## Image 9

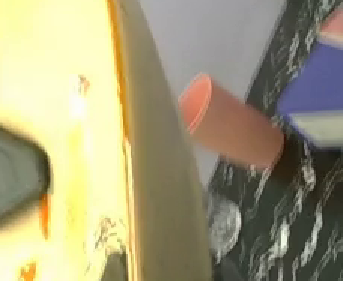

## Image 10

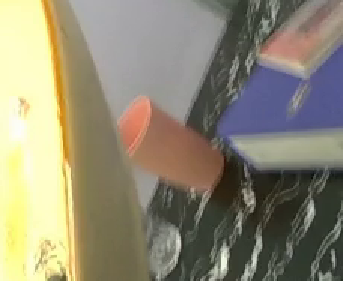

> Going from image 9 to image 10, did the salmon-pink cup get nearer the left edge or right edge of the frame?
left edge
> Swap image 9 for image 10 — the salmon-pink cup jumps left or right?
left
